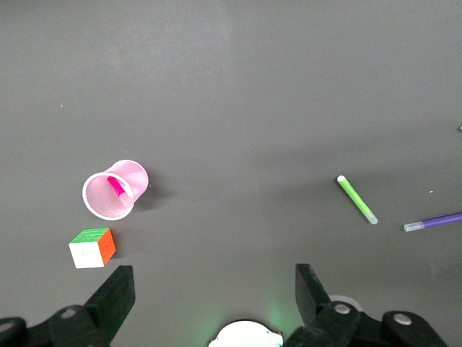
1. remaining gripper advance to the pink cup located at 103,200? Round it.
37 cm.
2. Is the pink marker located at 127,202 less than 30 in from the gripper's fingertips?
Yes.
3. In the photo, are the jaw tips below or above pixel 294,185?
Below.
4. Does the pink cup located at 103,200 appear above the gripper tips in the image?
Yes.
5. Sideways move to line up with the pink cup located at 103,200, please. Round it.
Left 24 cm.
